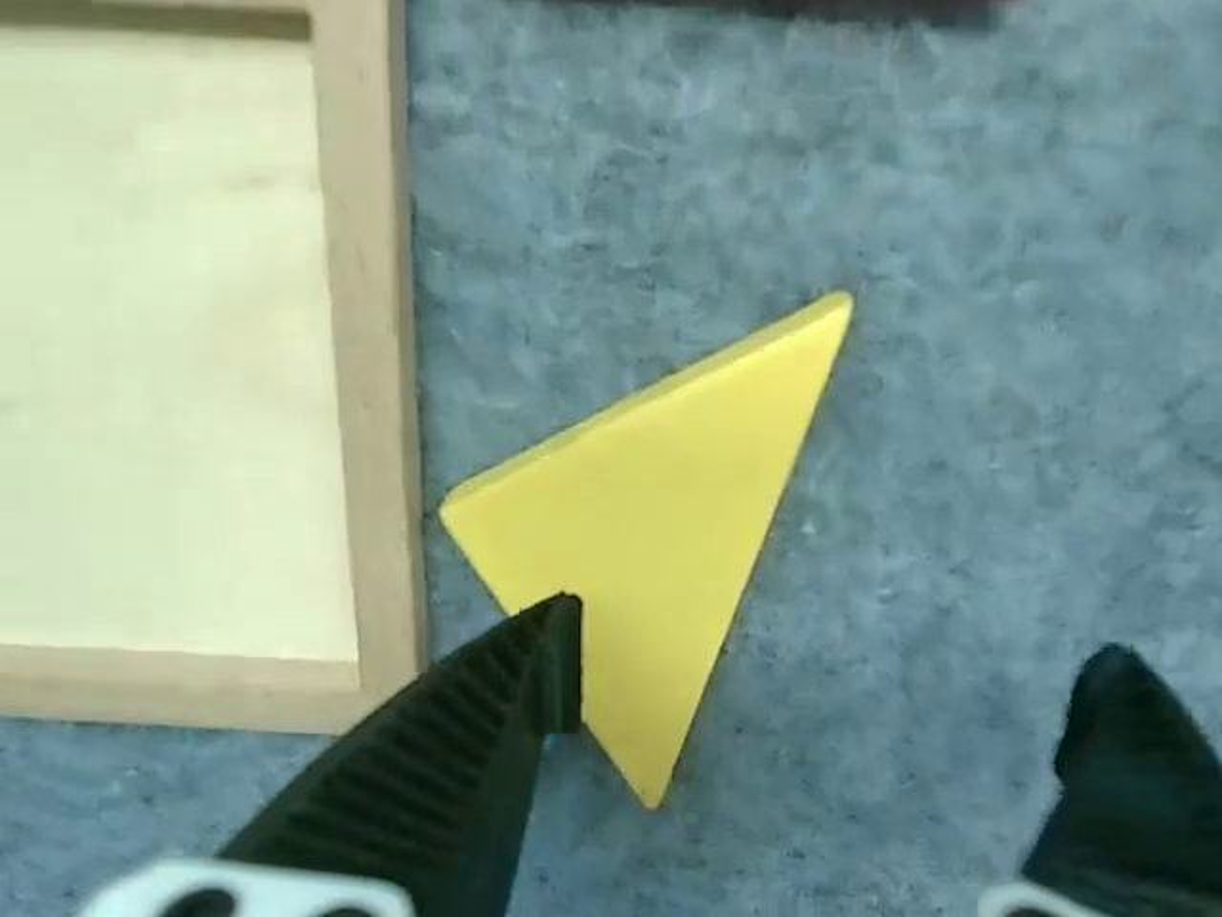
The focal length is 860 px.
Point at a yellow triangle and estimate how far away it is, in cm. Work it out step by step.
Position in the image: (642, 507)
Opposite edges: (514, 458), (757, 555)
Span in the image = sqrt((757 - 514)^2 + (555 - 458)^2) = 262 px
Real span ≈ 4.0 cm
Distance from the camera = focal length * real span / span in the image = 860 * 4.0 / 262 = 13.1 cm
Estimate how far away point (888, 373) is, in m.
0.127
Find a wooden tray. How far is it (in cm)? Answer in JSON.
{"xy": [210, 453], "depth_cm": 13.3}
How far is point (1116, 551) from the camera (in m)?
0.137
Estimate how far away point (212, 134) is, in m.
0.115
